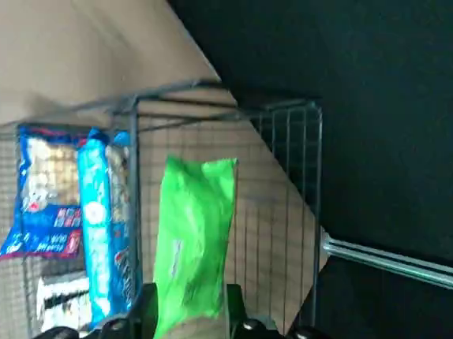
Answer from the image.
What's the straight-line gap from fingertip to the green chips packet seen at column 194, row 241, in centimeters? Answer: 4.0 centimeters
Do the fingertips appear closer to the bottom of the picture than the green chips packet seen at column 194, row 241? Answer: yes
